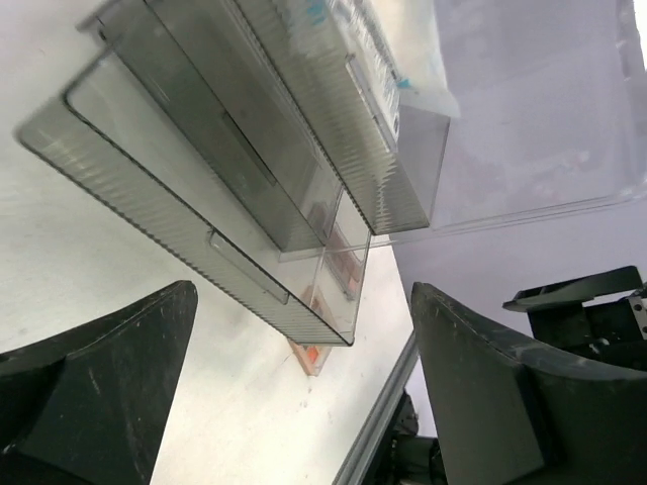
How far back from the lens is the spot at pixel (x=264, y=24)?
Roughly 24.2 cm.

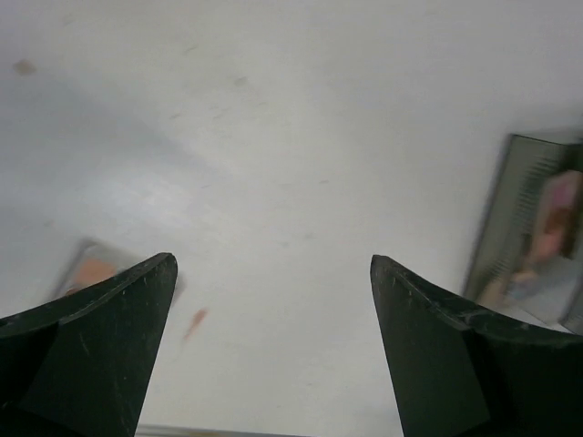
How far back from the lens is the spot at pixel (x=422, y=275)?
Roughly 34.9 cm.

